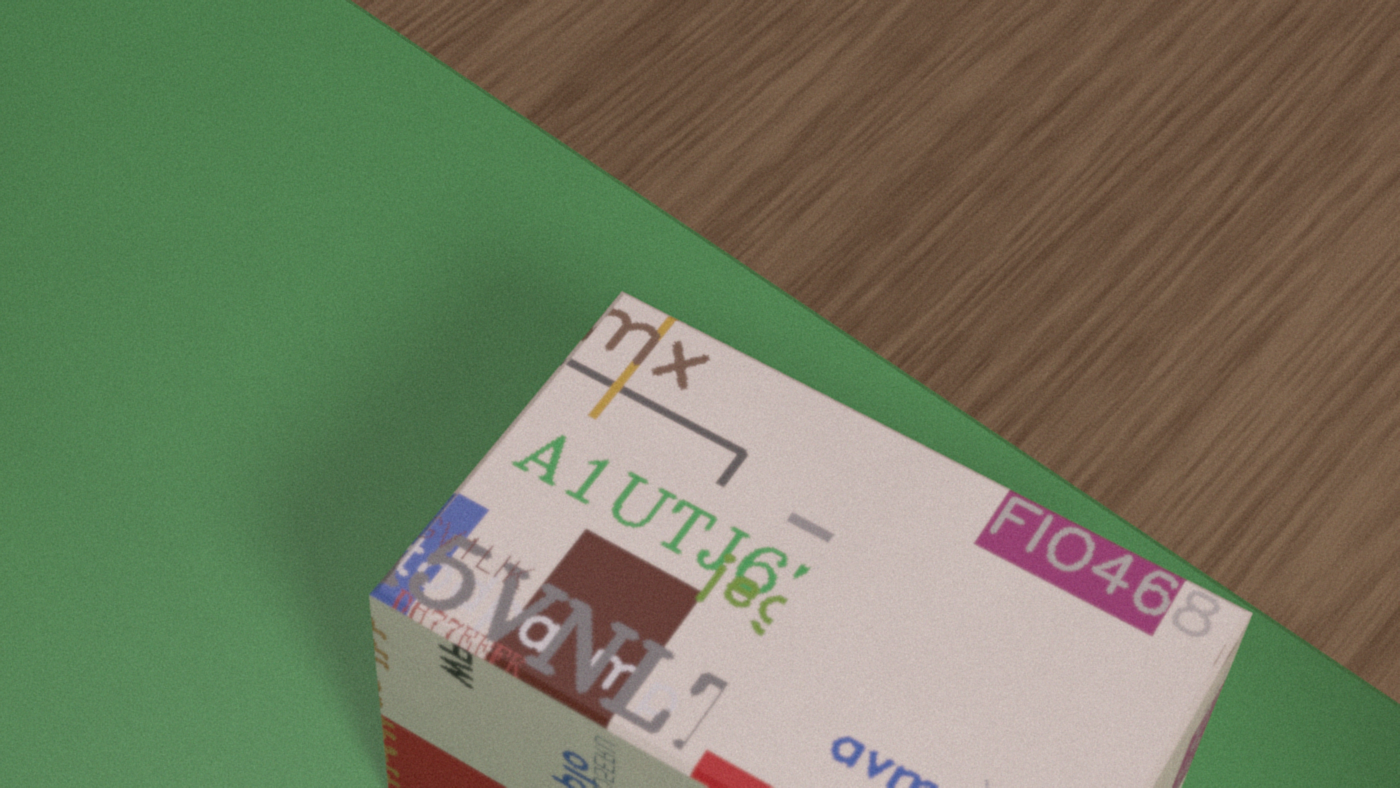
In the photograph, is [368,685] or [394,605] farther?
[368,685]

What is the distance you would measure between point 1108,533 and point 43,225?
0.499 ft

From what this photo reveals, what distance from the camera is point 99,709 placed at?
31.6 cm

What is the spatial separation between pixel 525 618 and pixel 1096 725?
6.0cm

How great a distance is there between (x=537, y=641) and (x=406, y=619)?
0.047ft

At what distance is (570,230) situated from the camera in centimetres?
36.5

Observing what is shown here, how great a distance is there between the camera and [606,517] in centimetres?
28.0

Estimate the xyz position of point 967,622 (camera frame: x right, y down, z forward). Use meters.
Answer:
(0.028, 0.024, 0.274)

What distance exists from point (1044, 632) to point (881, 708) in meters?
0.02

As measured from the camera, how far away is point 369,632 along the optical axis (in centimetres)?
32.4

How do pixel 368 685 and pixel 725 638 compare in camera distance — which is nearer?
pixel 725 638

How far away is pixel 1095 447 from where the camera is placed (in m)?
1.16

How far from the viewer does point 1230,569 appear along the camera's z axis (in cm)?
112.5

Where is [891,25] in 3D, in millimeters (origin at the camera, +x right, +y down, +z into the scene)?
(97, -186, 1314)

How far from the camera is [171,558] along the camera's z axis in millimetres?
329

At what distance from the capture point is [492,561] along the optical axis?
27.6cm

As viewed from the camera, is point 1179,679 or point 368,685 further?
point 368,685

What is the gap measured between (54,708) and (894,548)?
10.8 cm

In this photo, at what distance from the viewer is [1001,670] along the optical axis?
0.889 ft

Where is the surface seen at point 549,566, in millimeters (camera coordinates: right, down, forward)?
(-16, 18, 276)

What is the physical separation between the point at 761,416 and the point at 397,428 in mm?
71
